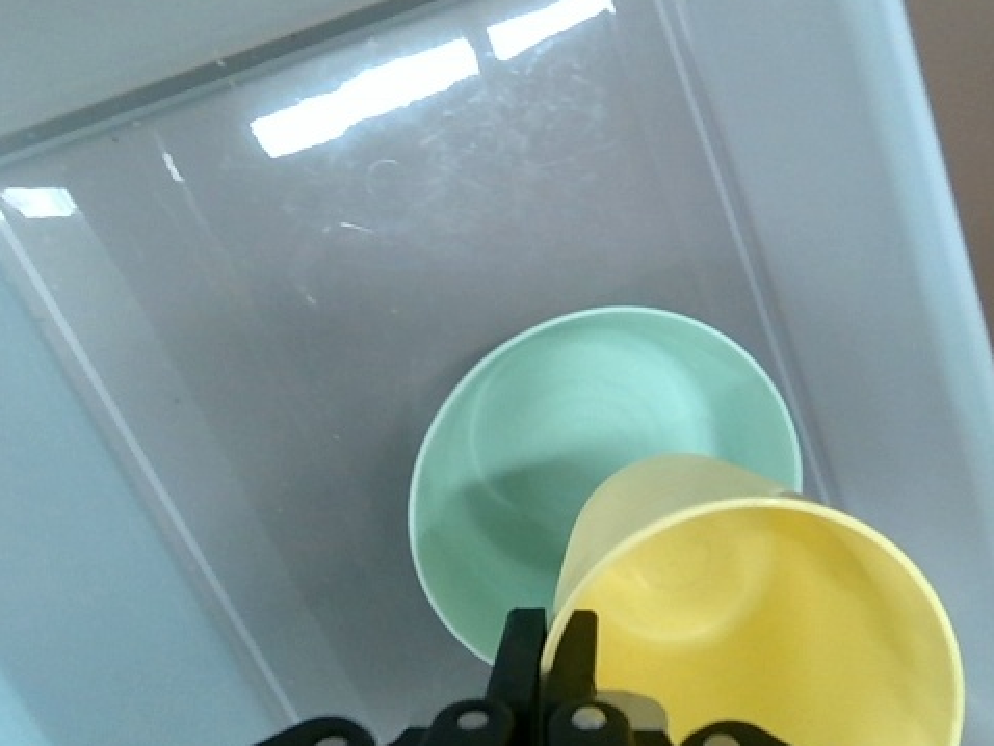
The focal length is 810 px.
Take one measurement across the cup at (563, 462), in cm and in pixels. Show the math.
Actual span ≈ 11.6 cm
Opposite edges: (412, 548), (751, 358)
Span in pixels = √((751 − 412)² + (548 − 358)²) = 389 px
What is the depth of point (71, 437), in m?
0.237
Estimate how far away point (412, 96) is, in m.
0.250
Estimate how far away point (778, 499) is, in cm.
14.5
